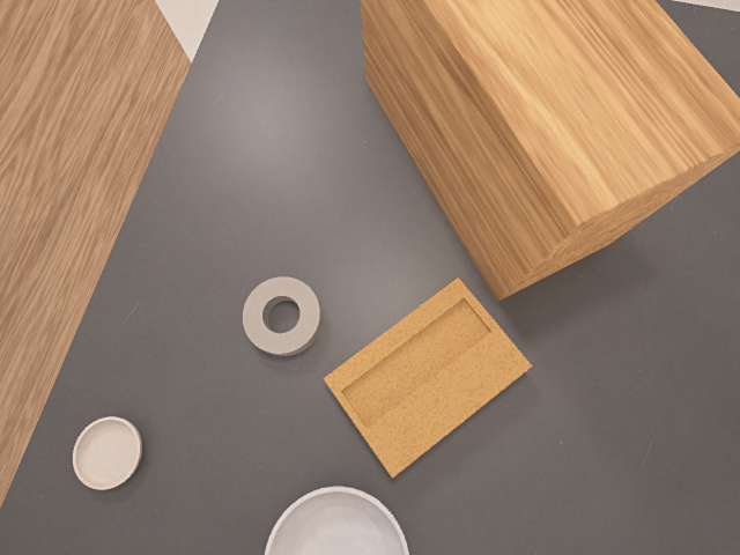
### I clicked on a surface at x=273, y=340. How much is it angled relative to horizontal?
0°.

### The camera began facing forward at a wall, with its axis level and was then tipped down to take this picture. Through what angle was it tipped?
75°.

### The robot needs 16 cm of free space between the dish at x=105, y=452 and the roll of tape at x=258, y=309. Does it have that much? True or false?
False.

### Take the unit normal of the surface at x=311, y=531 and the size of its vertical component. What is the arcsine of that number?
90°.

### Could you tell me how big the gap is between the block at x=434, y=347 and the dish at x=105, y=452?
16 cm.

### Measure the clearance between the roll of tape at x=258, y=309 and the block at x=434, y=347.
3 cm.

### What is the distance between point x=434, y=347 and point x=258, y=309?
15 cm.

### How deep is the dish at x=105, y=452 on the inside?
1 cm.

